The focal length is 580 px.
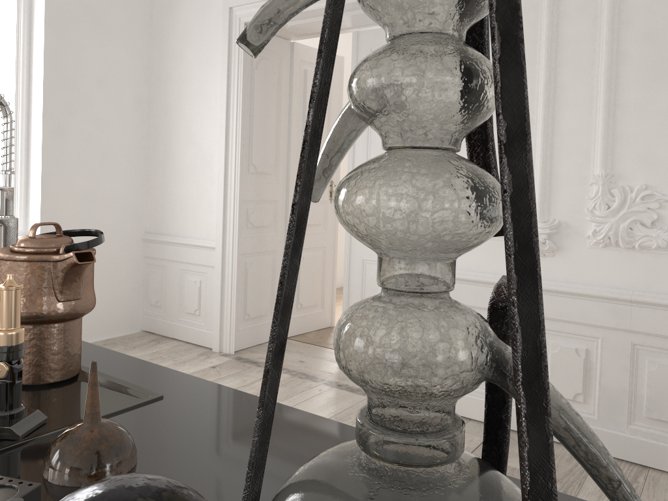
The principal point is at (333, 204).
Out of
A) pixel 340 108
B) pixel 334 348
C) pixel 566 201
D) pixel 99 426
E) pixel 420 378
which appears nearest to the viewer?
pixel 420 378

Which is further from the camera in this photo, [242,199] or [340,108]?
[340,108]

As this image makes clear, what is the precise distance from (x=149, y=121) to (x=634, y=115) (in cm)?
360

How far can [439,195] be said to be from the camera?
310 mm

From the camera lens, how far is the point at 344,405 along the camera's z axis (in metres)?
3.31

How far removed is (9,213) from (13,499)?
970 mm

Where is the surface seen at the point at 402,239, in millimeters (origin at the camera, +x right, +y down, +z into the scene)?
(38, 20, 321)

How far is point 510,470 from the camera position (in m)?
2.61

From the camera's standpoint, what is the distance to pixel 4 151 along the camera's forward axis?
4.43 ft

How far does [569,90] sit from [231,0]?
2478mm

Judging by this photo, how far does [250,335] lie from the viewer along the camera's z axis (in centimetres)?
442

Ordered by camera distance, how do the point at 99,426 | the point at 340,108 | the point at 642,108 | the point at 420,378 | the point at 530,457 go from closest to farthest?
the point at 530,457
the point at 420,378
the point at 99,426
the point at 642,108
the point at 340,108

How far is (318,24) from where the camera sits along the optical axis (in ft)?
13.5

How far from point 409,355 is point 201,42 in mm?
4425

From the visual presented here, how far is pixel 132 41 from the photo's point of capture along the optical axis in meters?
4.61

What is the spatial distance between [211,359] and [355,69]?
4.03 metres

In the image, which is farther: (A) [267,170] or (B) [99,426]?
(A) [267,170]

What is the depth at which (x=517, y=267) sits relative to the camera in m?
0.29

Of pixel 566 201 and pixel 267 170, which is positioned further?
pixel 267 170

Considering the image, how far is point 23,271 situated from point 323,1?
315 cm

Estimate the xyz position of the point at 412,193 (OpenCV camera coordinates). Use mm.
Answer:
(42, -6, 311)

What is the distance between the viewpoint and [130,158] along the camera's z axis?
464 cm

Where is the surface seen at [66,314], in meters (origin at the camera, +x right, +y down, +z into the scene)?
(-0.47, 0.19, 1.01)
